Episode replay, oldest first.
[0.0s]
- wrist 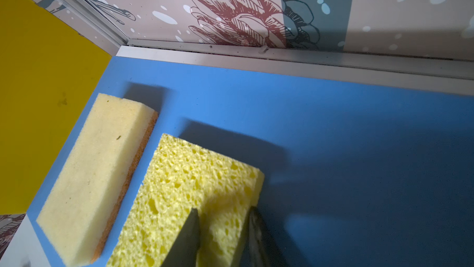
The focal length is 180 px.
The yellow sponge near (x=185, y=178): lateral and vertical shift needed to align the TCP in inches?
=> left: 0.8 in and up: 0.4 in
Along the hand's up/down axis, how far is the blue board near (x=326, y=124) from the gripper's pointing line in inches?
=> up: 1.6 in
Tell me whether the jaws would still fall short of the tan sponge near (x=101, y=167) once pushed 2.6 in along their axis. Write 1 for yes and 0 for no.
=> 0
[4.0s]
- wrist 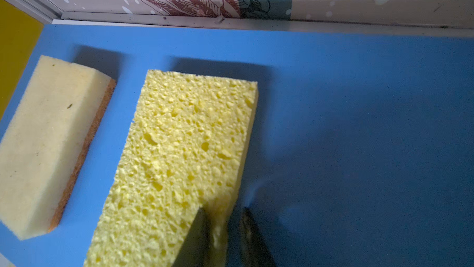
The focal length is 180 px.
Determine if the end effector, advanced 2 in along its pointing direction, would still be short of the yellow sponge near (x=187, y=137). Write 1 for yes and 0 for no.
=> 0
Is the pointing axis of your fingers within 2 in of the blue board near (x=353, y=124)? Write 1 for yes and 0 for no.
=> 0
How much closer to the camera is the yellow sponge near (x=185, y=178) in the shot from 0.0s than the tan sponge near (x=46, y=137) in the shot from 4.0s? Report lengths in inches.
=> 1.0 in
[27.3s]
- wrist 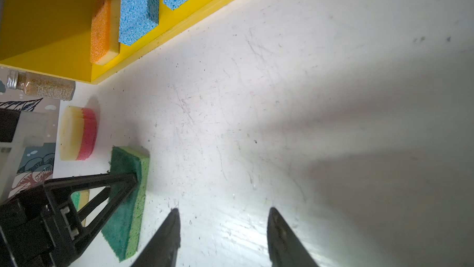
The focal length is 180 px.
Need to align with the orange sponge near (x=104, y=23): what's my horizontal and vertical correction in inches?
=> left: 7.3 in and up: 3.3 in
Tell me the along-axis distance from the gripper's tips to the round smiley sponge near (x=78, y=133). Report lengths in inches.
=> 8.6 in
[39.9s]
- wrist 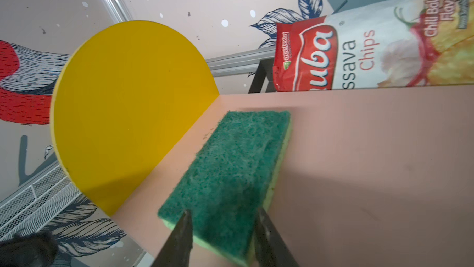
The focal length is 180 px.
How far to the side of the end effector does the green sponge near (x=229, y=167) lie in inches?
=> right: 0.2 in
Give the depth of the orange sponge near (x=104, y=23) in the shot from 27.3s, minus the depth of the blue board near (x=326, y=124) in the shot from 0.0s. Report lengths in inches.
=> 7.1 in
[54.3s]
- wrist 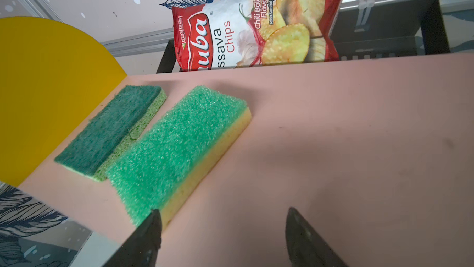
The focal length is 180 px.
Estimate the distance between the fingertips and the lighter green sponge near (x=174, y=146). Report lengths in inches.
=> 2.8 in
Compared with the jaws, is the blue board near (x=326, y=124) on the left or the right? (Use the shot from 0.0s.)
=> right
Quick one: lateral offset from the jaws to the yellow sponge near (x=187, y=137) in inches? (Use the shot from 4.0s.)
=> left: 0.7 in
